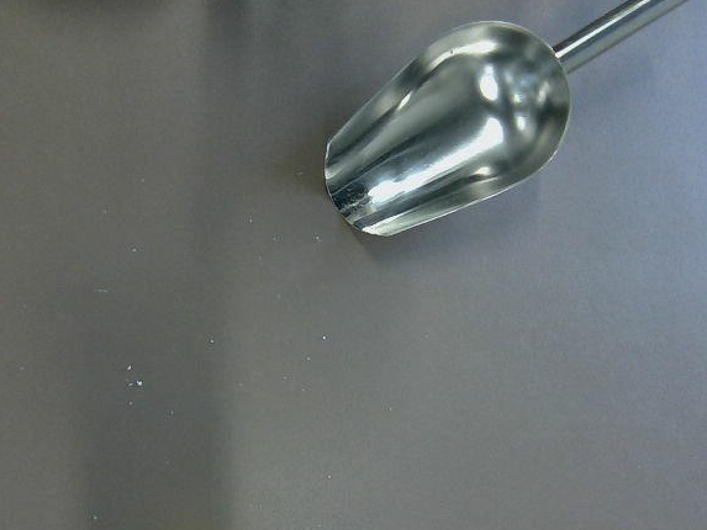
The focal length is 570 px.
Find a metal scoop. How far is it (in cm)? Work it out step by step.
Position in the image: (469, 120)
Opposite edges: (452, 31), (555, 151)
Span in the image = √((555 - 452)² + (151 - 31)²) = 158 px
Actual span ≈ 9.3 cm
Distance from the camera = focal length × actual span / span in the image = 570 × 9.3 / 158 = 33.6 cm
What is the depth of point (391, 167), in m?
0.35
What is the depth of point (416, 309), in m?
0.36
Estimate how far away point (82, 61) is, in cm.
36.2
